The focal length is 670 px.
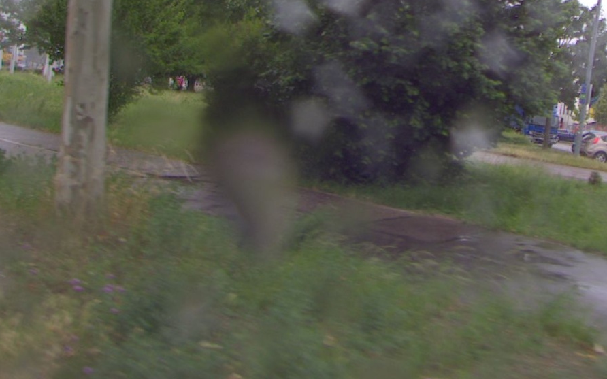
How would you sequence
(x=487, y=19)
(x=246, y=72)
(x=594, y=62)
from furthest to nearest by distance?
(x=594, y=62), (x=246, y=72), (x=487, y=19)

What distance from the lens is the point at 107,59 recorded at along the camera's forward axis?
5247 millimetres

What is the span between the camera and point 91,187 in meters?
5.30

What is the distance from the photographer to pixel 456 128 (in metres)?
11.9

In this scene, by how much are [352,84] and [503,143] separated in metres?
4.63

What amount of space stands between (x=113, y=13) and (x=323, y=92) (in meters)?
6.85

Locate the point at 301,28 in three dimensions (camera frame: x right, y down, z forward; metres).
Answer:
(-0.02, -2.65, 11.36)

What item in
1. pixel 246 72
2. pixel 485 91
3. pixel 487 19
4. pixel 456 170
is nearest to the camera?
pixel 485 91

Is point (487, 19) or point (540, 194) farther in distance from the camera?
point (540, 194)

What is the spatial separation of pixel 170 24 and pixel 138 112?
17.8 feet

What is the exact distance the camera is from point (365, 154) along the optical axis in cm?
1149

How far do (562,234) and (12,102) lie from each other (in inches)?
615

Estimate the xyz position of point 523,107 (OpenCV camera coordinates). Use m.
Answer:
(4.06, -1.45, 11.92)

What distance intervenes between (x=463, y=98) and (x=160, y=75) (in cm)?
1048

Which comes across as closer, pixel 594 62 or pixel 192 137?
pixel 192 137

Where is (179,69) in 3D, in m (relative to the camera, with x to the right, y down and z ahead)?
(-3.30, -3.15, 18.46)

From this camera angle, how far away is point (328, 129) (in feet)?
42.7

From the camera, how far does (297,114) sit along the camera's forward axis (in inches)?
511

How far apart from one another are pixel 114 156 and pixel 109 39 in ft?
2.83

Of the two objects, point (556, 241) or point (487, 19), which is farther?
point (487, 19)

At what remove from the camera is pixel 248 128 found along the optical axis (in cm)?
1377

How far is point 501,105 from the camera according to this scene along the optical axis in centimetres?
1123

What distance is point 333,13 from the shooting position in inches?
455
